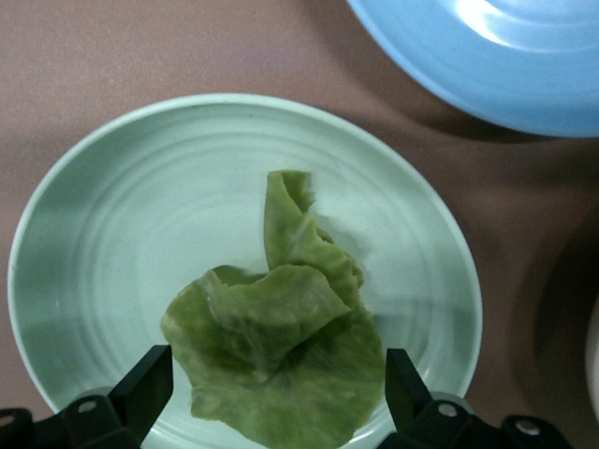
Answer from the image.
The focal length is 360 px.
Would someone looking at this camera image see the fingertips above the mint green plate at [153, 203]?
No
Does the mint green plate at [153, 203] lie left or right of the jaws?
Left
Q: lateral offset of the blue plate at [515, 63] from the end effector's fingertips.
Right by 8.7 centimeters
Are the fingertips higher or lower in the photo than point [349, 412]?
Higher
